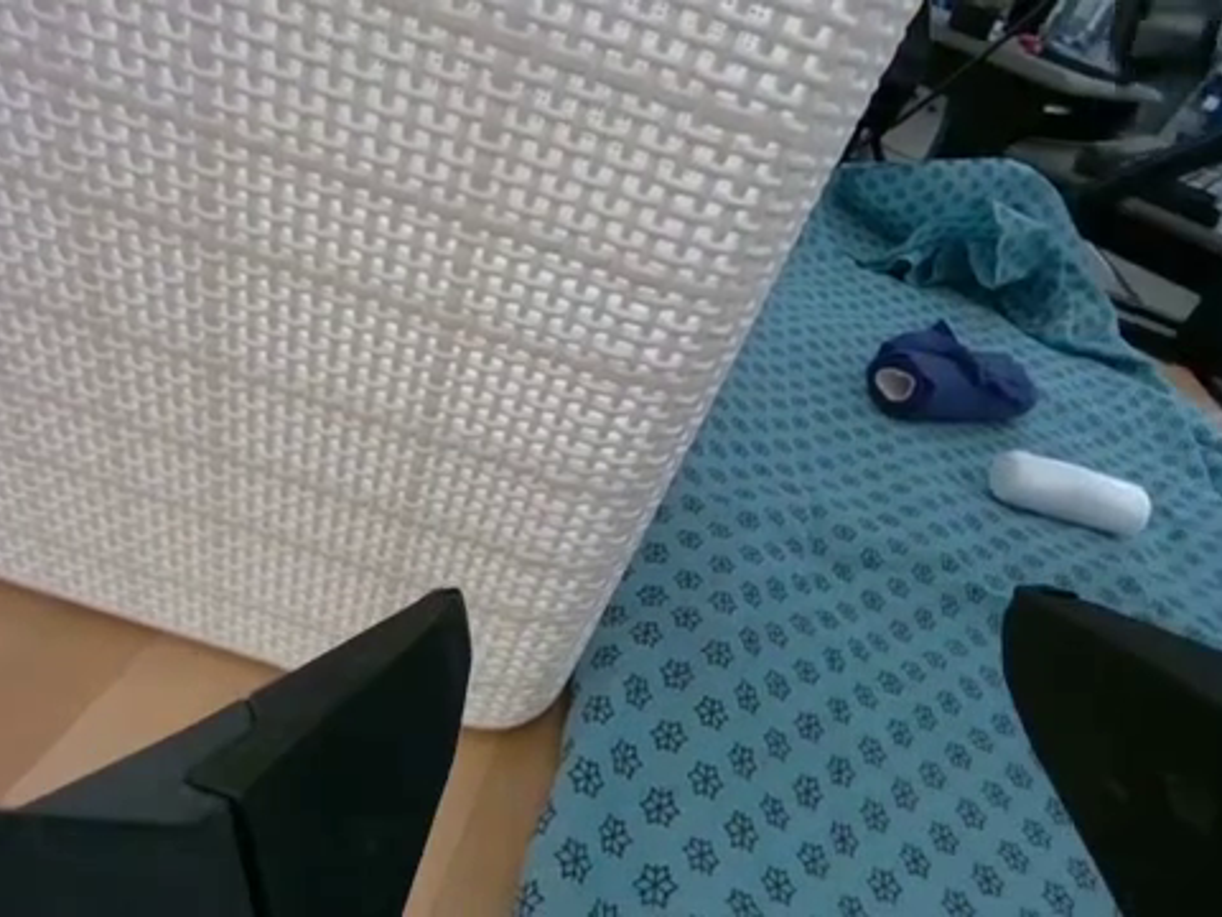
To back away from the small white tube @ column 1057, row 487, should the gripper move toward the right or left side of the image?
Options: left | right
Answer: left
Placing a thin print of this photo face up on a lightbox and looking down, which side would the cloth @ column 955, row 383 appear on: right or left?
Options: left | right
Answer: right
